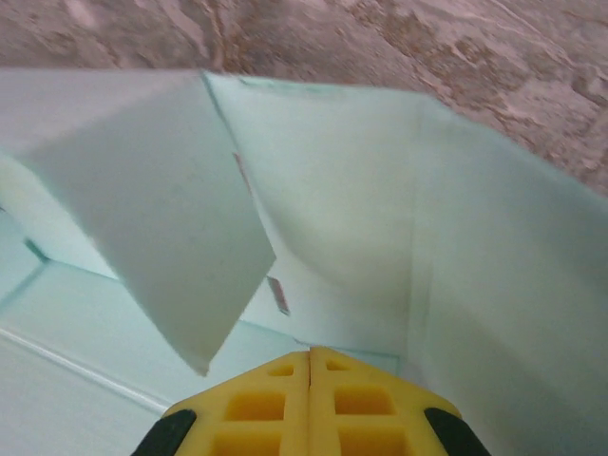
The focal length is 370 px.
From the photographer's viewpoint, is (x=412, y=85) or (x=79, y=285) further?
(x=412, y=85)

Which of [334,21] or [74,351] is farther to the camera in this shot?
[334,21]

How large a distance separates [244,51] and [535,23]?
0.623 ft

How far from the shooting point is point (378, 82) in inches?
9.36

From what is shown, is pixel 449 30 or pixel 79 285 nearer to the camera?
pixel 79 285

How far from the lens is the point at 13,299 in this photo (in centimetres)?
17.8

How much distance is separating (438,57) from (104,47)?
0.744 feet

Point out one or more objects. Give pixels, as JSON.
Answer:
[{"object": "paper box", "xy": [351, 199]}]

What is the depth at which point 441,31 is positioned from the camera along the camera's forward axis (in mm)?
241

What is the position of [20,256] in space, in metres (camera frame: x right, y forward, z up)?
(-0.141, 0.182, -0.014)

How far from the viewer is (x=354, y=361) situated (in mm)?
83

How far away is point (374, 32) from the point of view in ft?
0.800

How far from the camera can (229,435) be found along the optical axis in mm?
59

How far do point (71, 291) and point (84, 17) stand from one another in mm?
202

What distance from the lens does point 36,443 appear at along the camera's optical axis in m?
0.138

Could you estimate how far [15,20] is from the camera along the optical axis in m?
0.264

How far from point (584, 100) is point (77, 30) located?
0.340 meters

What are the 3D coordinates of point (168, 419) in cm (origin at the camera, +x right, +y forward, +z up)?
(-2.3, 6.2, -3.2)
